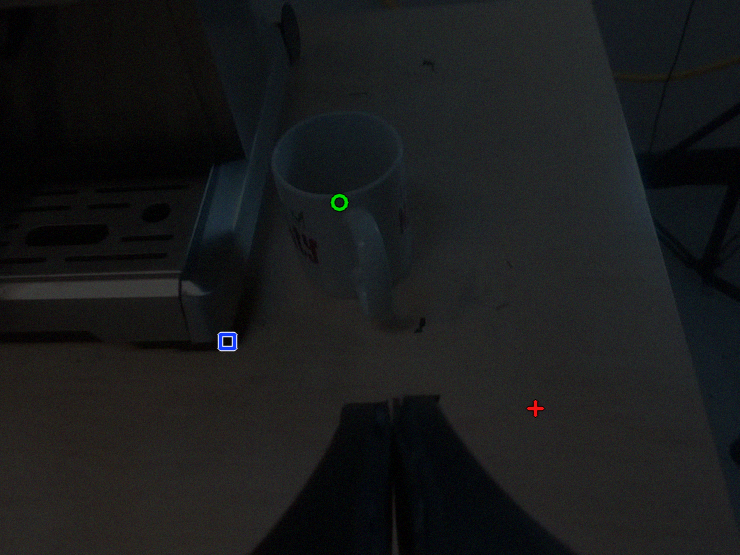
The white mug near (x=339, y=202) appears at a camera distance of 16.2 inches.
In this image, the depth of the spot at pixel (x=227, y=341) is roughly 18.4 inches.
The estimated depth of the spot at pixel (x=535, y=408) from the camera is 16.4 inches.
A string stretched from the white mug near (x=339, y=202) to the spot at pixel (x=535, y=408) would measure 6.6 inches.
